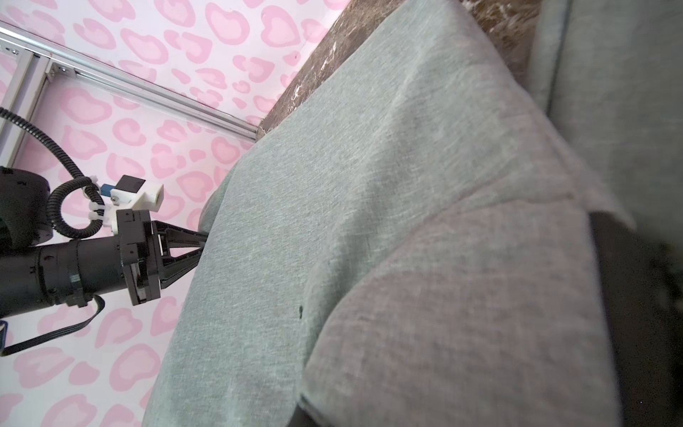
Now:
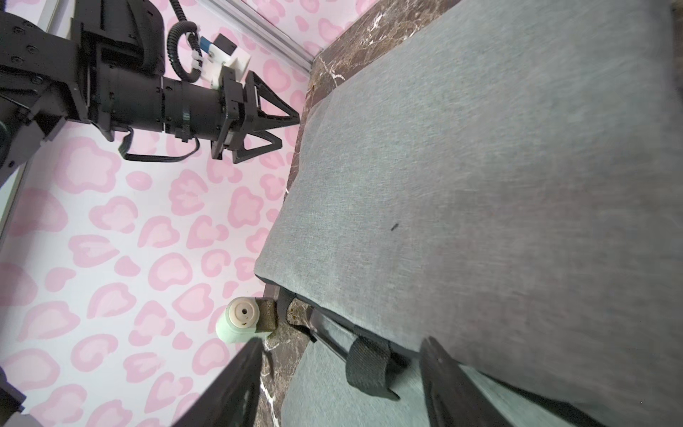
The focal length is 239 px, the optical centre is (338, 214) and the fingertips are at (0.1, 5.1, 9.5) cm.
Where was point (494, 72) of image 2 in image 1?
[374, 121]
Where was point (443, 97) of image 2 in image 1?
[340, 159]
